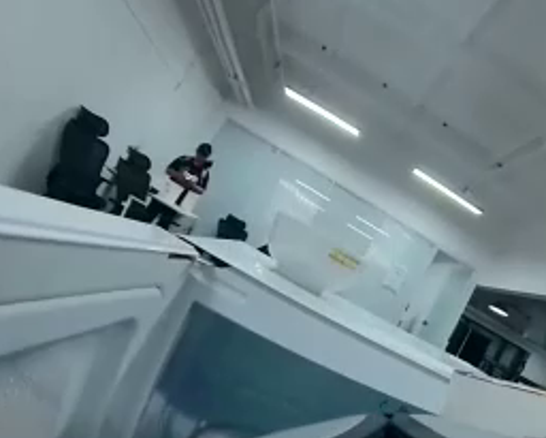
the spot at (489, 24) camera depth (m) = 2.406
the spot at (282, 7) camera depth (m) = 4.338
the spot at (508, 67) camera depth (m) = 2.626
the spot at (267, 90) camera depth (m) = 5.838
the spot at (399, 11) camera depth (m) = 3.106
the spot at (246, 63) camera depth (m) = 4.859
